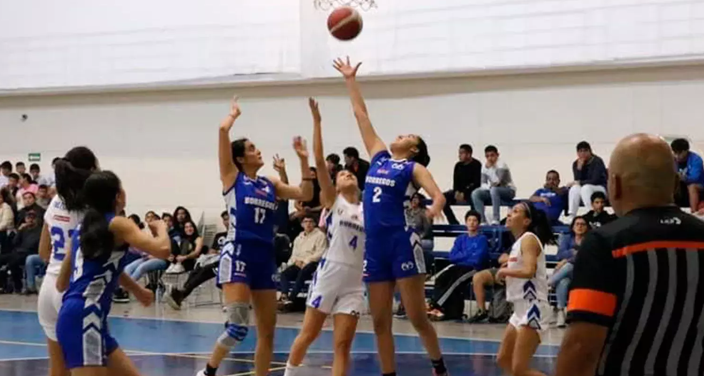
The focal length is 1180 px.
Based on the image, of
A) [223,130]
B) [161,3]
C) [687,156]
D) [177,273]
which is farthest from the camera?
[161,3]

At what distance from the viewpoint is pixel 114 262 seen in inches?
226

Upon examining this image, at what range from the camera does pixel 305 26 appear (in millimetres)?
19720

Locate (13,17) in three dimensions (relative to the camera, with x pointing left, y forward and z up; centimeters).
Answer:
(654, 2279, 330)

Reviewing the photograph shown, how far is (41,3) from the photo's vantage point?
2247 centimetres

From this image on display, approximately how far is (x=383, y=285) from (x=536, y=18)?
10.3 metres

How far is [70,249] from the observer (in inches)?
234

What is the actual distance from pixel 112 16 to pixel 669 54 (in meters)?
10.3

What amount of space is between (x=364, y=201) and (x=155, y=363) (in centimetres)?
382

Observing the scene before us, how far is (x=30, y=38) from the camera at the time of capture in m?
22.5

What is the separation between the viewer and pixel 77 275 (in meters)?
5.71

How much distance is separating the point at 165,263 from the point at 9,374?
757 cm

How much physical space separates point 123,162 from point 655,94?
1035 centimetres

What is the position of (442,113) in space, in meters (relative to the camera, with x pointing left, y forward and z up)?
(-1.46, 19.14, 1.21)

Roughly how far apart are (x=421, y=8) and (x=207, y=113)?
4954 millimetres

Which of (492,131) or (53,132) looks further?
(53,132)

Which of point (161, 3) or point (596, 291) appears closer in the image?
point (596, 291)

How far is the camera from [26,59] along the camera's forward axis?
74.3ft

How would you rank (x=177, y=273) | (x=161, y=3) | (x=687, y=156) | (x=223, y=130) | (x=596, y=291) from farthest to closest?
(x=161, y=3) → (x=177, y=273) → (x=687, y=156) → (x=223, y=130) → (x=596, y=291)

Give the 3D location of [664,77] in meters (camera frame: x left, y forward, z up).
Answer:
(-4.50, 17.07, 1.58)

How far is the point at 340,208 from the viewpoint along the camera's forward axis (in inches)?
324

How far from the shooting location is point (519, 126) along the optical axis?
60.4ft
